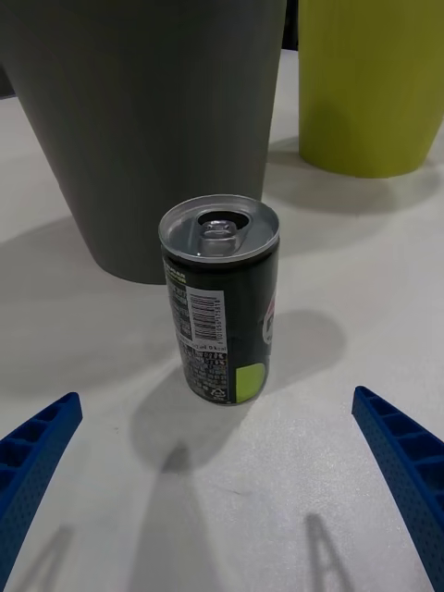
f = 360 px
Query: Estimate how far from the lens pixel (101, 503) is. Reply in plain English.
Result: The distance from the camera to pixel (101, 503) is 6.7 in.
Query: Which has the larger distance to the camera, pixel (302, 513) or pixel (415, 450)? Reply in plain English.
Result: Between pixel (415, 450) and pixel (302, 513), the one that lies farther from the camera is pixel (302, 513).
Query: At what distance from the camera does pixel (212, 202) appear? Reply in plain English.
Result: Relative to the camera, pixel (212, 202) sits at a depth of 6.7 in.
